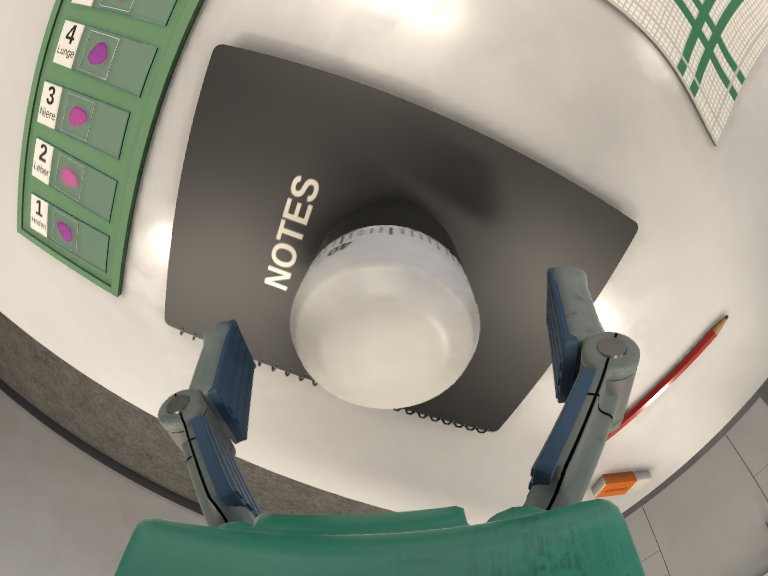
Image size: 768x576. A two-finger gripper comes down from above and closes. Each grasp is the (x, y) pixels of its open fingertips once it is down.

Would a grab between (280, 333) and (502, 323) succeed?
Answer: Yes

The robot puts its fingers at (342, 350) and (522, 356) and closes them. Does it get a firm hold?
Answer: No

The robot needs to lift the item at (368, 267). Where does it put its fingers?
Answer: [[278, 291], [494, 303]]

